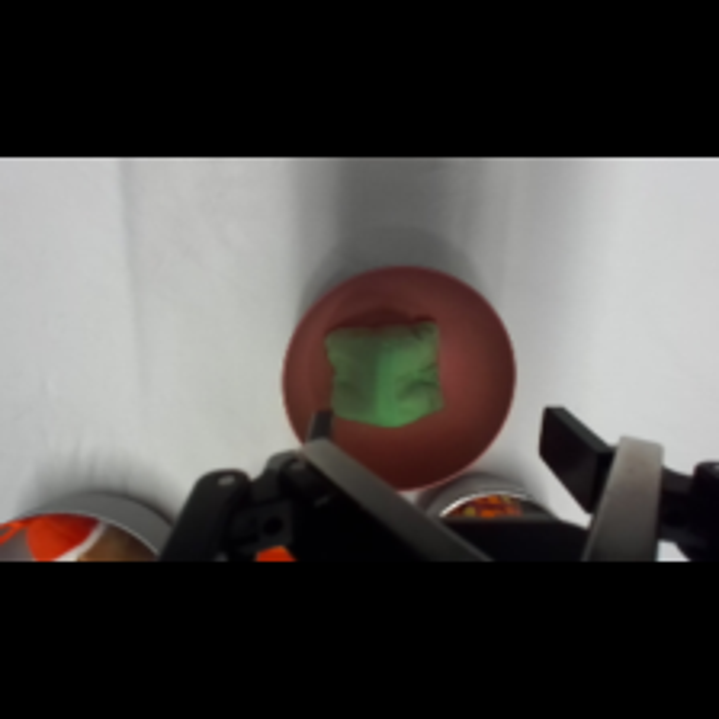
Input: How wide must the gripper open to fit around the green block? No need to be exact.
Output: 9 cm
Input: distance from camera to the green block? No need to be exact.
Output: 32 cm
